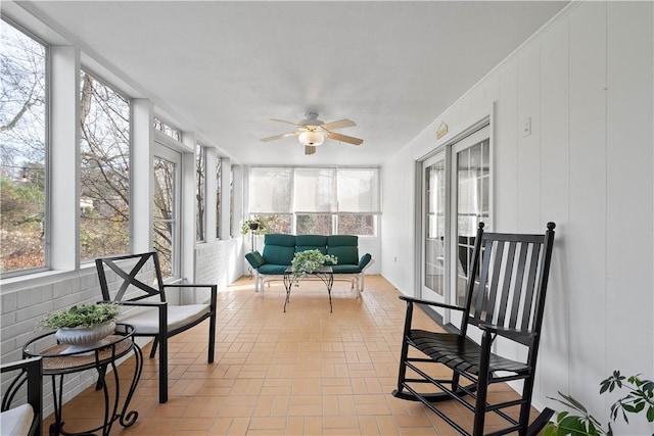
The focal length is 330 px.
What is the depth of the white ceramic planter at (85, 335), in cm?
163.1
